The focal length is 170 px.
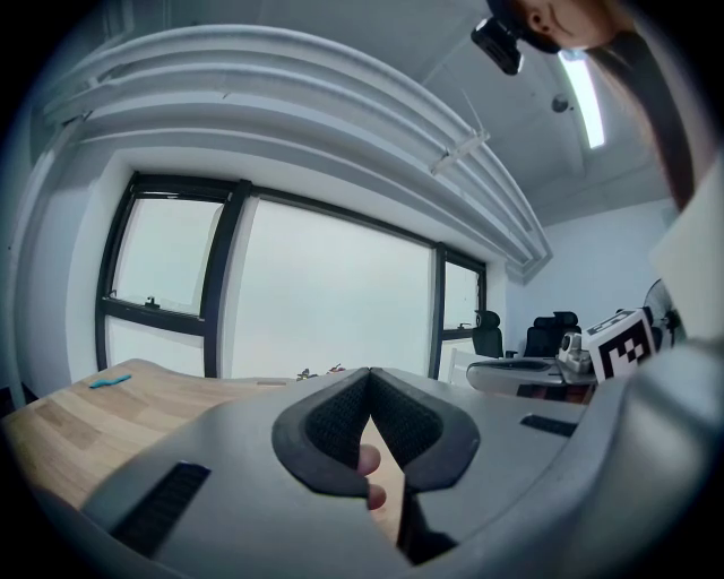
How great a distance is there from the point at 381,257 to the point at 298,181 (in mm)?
793

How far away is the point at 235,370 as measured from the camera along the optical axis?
2.691 ft

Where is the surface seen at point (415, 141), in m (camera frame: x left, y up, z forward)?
(-0.272, 0.793, 0.744)

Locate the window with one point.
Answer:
(170, 283)

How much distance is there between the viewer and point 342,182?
87.0 centimetres

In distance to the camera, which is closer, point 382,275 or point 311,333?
point 311,333

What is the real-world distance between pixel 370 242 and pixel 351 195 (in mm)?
400

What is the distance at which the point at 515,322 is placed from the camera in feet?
6.097

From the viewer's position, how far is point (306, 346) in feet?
3.354

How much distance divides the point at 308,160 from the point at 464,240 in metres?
1.400

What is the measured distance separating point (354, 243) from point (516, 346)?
256.0cm

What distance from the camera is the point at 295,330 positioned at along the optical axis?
1.003m

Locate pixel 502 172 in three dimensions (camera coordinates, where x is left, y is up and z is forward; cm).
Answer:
(-89.1, 74.7, 80.4)

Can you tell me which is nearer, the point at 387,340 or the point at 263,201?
the point at 263,201

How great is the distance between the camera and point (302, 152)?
0.760 metres

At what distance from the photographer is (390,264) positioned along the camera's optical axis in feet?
4.460

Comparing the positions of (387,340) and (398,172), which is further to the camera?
(387,340)

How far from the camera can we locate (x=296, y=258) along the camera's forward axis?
1041 mm
